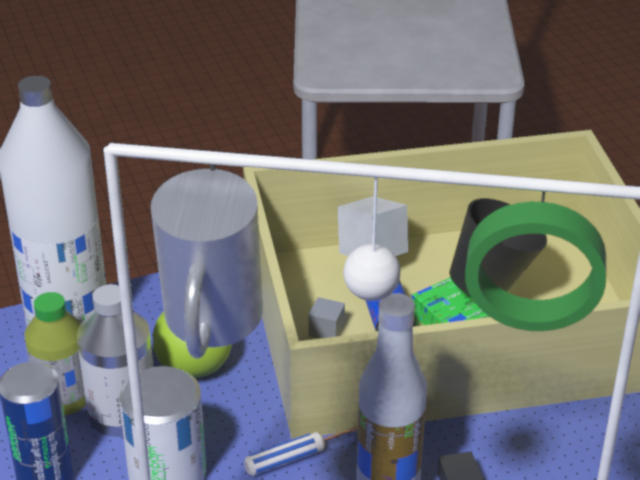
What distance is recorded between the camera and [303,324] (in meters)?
1.501

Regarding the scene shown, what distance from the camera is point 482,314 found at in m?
1.472

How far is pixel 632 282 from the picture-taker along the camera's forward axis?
4.886 ft

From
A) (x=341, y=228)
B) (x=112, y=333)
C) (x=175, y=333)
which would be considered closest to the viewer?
(x=175, y=333)

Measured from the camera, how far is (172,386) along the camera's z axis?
1.272 meters

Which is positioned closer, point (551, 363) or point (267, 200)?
point (551, 363)

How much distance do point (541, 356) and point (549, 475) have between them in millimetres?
116

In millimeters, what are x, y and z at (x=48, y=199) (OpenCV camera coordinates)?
(-259, -39, 1331)

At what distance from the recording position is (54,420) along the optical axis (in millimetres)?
1256

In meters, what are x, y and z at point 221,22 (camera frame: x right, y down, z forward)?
(-0.265, -0.586, 3.754)

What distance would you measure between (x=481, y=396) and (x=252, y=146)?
1967mm

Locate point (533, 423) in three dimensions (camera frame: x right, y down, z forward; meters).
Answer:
(0.213, 0.183, 1.390)

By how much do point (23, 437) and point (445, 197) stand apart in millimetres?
580

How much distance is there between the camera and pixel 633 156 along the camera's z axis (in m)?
3.262

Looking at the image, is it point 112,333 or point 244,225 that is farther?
point 112,333

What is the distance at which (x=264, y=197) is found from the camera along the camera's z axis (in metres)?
1.547

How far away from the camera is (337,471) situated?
4.391 ft

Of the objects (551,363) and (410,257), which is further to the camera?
(410,257)

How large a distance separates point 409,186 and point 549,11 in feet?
7.746

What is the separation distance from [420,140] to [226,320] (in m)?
2.408

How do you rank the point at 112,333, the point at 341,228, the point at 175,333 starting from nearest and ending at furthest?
the point at 175,333
the point at 112,333
the point at 341,228

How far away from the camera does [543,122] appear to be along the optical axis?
3.374m

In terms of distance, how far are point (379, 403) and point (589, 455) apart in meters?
0.263
